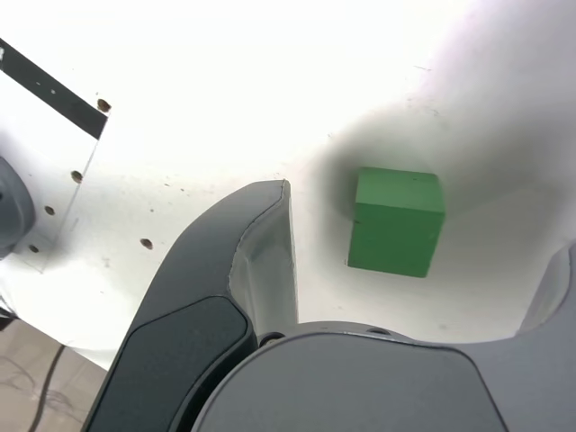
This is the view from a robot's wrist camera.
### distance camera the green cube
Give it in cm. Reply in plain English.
It's about 16.1 cm away.

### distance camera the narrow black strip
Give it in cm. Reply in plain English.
It's about 21.0 cm away.

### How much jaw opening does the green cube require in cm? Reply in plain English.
I'd estimate 4.0 cm.

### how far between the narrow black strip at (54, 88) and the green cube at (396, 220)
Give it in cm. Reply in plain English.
About 21.2 cm, straight-line.

